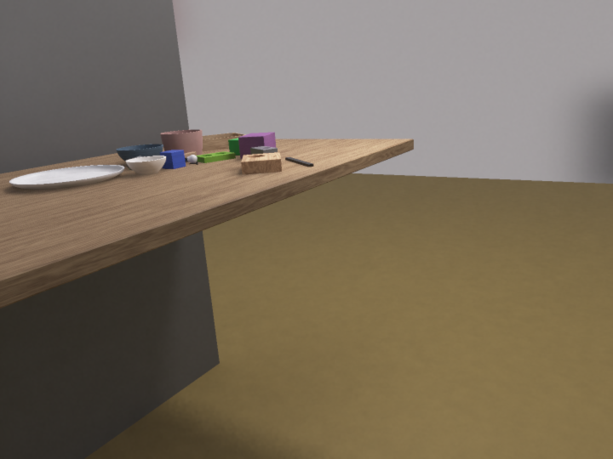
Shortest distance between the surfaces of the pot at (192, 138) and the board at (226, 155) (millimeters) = 70 millimeters
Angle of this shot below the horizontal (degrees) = 16°
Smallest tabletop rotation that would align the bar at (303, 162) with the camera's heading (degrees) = 22°
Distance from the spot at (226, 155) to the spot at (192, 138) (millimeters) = 131 millimeters
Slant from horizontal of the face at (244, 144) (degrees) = 90°
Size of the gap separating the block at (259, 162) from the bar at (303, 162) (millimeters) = 30 millimeters
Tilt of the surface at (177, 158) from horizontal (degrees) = 90°
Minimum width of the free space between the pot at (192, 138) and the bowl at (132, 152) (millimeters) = 8 millimeters
